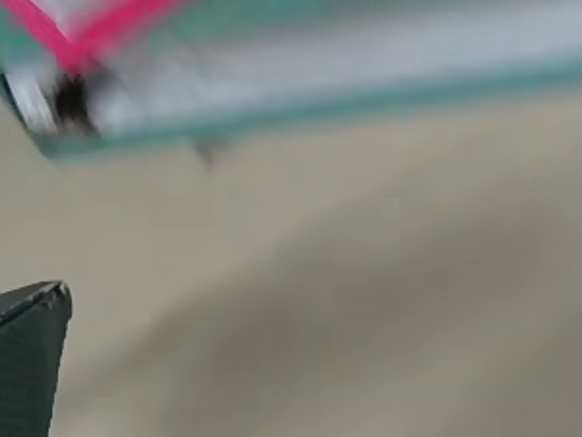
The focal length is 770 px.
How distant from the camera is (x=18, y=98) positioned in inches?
5.48

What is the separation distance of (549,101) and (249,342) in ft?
0.27

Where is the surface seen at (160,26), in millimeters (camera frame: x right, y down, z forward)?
(-25, -37, 146)

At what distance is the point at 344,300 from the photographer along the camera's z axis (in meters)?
0.14

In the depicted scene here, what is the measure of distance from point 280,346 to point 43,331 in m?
0.05

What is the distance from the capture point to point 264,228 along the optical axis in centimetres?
15.1

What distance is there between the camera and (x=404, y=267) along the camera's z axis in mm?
144

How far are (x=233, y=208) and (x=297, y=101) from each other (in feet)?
0.08

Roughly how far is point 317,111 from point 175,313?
49mm

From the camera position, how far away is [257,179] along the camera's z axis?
0.516 ft

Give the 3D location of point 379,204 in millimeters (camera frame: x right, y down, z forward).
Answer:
(17, -3, 152)

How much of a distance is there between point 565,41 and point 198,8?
0.07 metres

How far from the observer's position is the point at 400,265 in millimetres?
144

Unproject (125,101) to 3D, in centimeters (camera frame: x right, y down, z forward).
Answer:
(-3.2, -2.2, 14.7)

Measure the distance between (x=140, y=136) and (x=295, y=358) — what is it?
54mm

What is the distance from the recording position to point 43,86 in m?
0.14

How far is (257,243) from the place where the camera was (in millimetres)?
149

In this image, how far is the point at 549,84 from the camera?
16.5 centimetres
